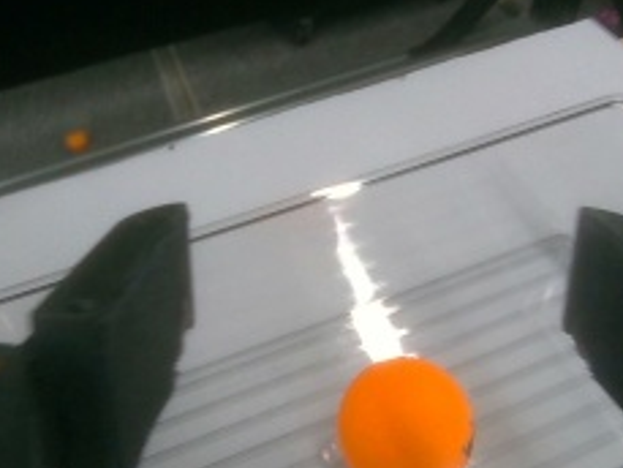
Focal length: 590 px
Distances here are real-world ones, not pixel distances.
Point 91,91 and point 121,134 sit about 16.0 cm from each other.
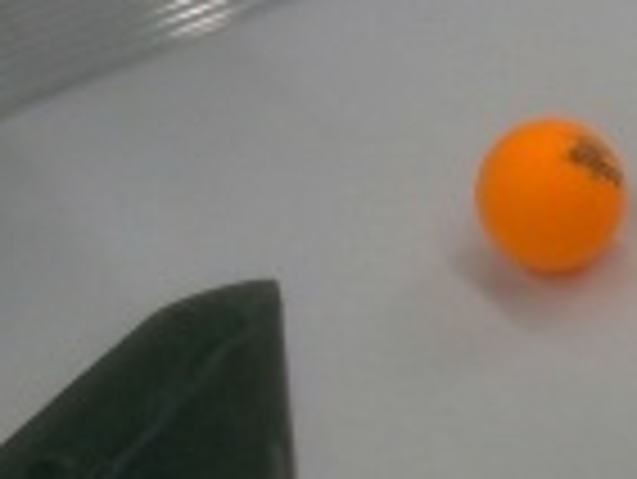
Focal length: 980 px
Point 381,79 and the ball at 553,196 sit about 12.6 cm from each other.
